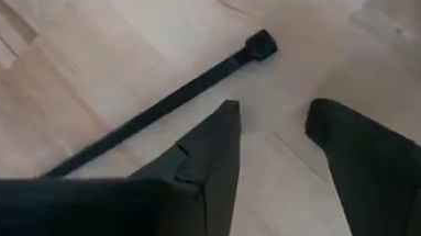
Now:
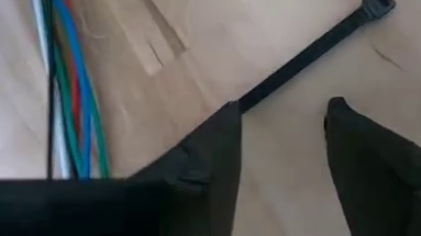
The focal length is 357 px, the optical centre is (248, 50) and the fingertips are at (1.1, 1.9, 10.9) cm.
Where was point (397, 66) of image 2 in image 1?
[242, 12]
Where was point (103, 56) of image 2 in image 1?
out of view
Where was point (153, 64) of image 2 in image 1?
[6, 56]
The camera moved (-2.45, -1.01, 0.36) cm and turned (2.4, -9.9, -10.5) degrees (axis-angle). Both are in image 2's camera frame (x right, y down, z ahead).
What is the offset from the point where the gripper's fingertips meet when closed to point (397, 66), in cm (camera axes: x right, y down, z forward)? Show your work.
Match in image 1: (242, 12)
Lens distortion: small
Corrected for the turn = (242, 12) rotated by (-2.4, 9.9, 10.5) degrees = (309, 32)
Parallax in x = 309 - 397 = -88 px
Pixels from centre = 309 - 248 = 61 px
Depth = (focal length * move right - pixels from centre * move ahead) / parallax = (357 * (-2.45) - 61 * 0.36) / (-88) = (-874.65 - 21.96) / (-88) = -896.61 / (-88) = 10.2 cm
Right of the camera = (x - centre x) * depth / focal length = (397 - 248) * 10.2 / 357 = 4.3 cm
Down from the camera = (y - centre y) * depth / focal length = (66 - 50) * 10.2 / 357 = 0.5 cm
From the fingertips = (right, down, depth) - fingertips = (4.3, 0.5, 10.2) - (1.1, 1.9, 10.9) = (3.2, -1.4, -0.7) cm
Between the fingers? maybe
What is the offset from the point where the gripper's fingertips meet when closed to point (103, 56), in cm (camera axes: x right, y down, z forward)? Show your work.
Match in image 1: out of view, so can't triangulate
Depth by eye ≈ 13.0 cm
Right of the camera = (x - centre x) * depth / focal length = (103 - 248) * 13.0 / 357 = -5.3 cm
Down from the camera = (y - centre y) * depth / focal length = (56 - 50) * 13.0 / 357 = 0.2 cm
From the fingertips = (right, down, depth) - fingertips = (-5.3, 0.2, 13.0) - (1.1, 1.9, 10.9) = (-6.4, -1.7, 2.1) cm
Between the fingers? no
